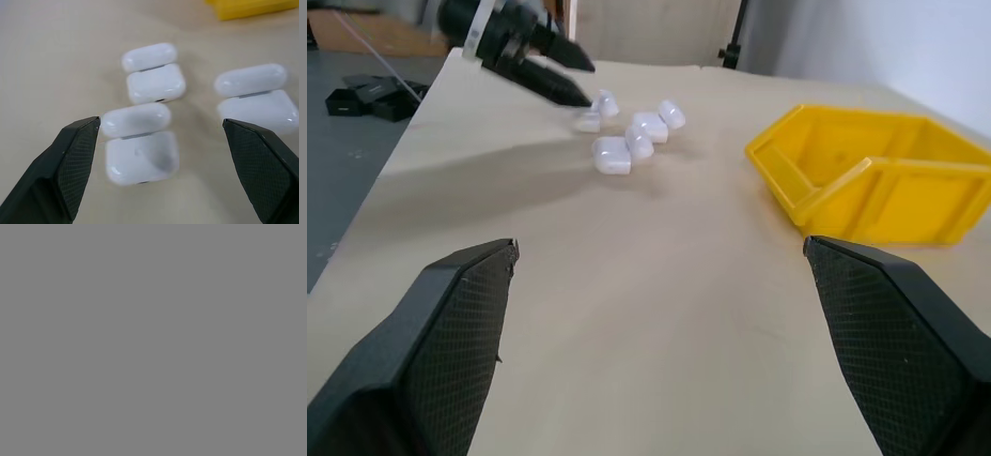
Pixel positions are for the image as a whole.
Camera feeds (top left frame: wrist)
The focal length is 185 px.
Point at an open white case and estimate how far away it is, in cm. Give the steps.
Position in the image: (139, 149)
Edge pixels: (134, 106), (145, 181)
Size in pixels = sqrt((145 - 134)^2 + (181 - 106)^2) = 76 px
True size: about 5.4 cm
Distance = focal length * true size / size in pixels = 185 * 5.4 / 76 = 13.1 cm
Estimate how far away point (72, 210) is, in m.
0.065
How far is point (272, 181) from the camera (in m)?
0.063
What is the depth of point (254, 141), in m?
0.073
